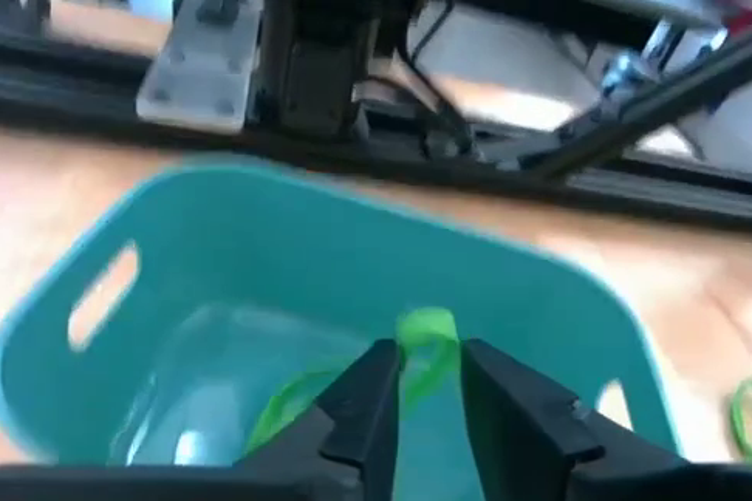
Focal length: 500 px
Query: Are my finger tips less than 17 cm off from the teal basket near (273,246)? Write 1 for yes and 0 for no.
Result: 1
